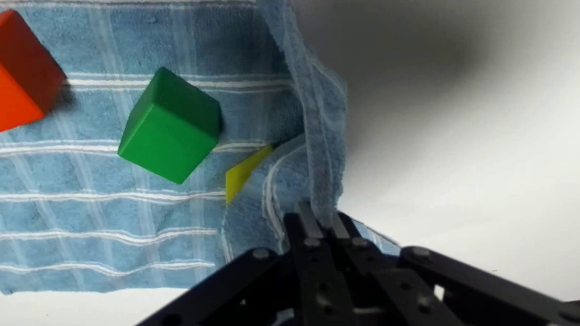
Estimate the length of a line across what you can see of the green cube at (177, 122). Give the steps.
True size ≈ 6.8 cm
Opposite edges: (148, 170), (198, 88)
Apparent size = √((198 - 148)² + (170 - 88)²) = 96 px
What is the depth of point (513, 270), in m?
0.465
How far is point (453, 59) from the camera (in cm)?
25.6
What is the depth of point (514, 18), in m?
0.238
